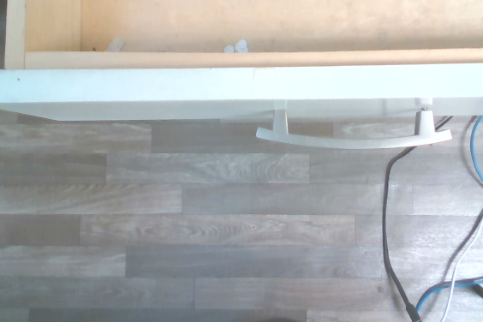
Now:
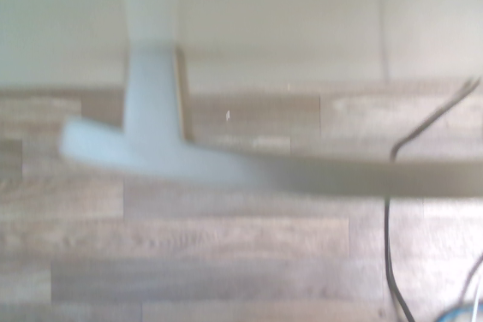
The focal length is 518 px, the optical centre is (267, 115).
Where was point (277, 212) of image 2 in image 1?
[299, 210]
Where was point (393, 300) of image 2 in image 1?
[389, 278]
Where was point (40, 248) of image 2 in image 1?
[118, 236]
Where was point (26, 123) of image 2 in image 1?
[110, 140]
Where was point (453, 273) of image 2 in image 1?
[436, 259]
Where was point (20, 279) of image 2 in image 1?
[103, 260]
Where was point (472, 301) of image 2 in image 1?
[451, 279]
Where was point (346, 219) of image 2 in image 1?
[352, 216]
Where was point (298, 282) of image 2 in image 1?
[315, 264]
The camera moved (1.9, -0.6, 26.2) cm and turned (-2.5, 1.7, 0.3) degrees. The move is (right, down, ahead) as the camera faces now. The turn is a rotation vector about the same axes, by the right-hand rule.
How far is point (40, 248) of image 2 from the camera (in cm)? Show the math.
Match in image 1: (118, 236)
Lens distortion: small
Without the rotation = (118, 236) rotated by (2.5, -1.7, -0.3) degrees = (103, 214)
Parallax in x = 103 - 40 = 63 px
Pixels from centre = 103 - 267 = -164 px
Depth = (focal length * move right - pixels from centre * move ahead) / parallax = (518 * 1.9 - (-164) * 26.2) / 63 = (984.2 - (-4296.8)) / 63 = 5281 / 63 = 83.8 cm
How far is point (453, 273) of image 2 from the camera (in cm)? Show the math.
Match in image 1: (436, 259)
Lens distortion: small
Without the rotation = (436, 259) rotated by (2.5, -1.7, -0.3) degrees = (418, 233)
Parallax in y = 233 - 273 = -40 px
Pixels from centre = 233 - 115 = 118 px
Depth = (focal length * move down - pixels from centre * move ahead) / parallax = (518 * (-0.6) - 118 * 26.2) / (-40) = (-310.8 - 3091.6) / (-40) = -3402.4 / (-40) = 85.1 cm
